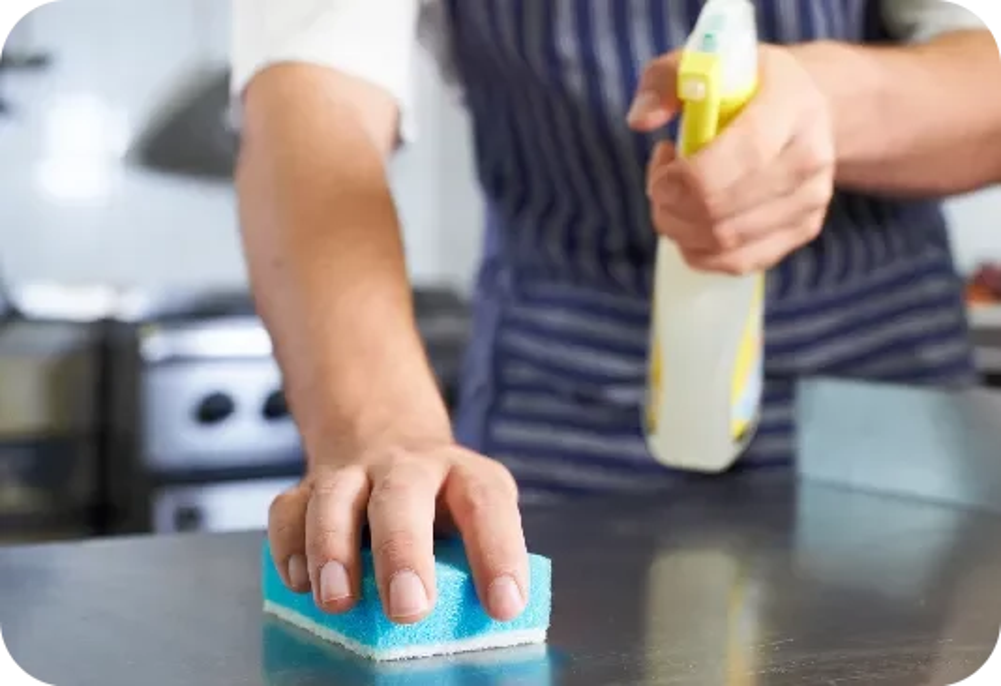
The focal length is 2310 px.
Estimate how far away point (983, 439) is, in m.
1.128
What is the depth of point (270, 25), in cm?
113.0
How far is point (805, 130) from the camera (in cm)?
98.4
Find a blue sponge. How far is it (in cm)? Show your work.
Position in the image: (435, 626)
Endpoints: (267, 611), (548, 611)
Size in pixels = 548 − 267 = 281 px
Actual size ≈ 10.0 cm
Depth = focal length × actual size ÷ size in pixels = 2310 × 10.0 ÷ 281 = 82.2 cm
